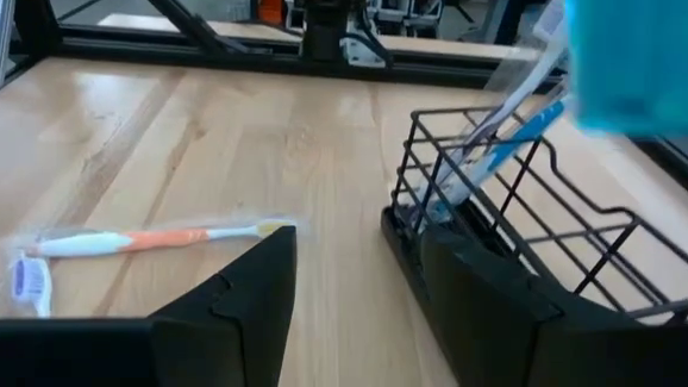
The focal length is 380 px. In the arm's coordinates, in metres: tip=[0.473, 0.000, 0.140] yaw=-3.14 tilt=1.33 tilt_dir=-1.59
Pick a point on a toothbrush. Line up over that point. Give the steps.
Toothbrush: pixel (32, 283)
Going straight down, the gripper lands: below the image
Error right in the image ~ -0.175 m
Error up in the image ~ 0.068 m
Image right, in the arm's axes = (cos(yaw), sin(yaw)) = (cos(-3.14), sin(-3.14)) = (-1.000, -0.002)
Image up, in the arm's axes = (-sin(yaw), cos(yaw)) = (0.002, -1.000)
Move = error right * image right + error up * image up = -0.175 * (-1.000, -0.002) + 0.068 * (0.002, -1.000) = (0.175, -0.068) m
Target = tip + move = (0.473, 0.000) + (0.175, -0.068) = (0.648, -0.068) m
Length of the move = sqrt(0.175**2 + (-0.068)**2) = 0.188 m
Already lined up (within 0.02 m)? 0.188 >= 0.02, so no
